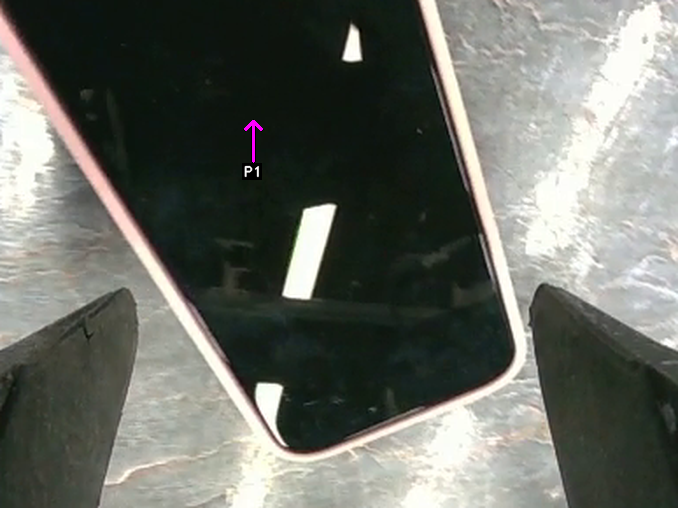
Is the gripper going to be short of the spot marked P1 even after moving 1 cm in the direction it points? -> Yes.
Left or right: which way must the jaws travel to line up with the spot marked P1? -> Left.
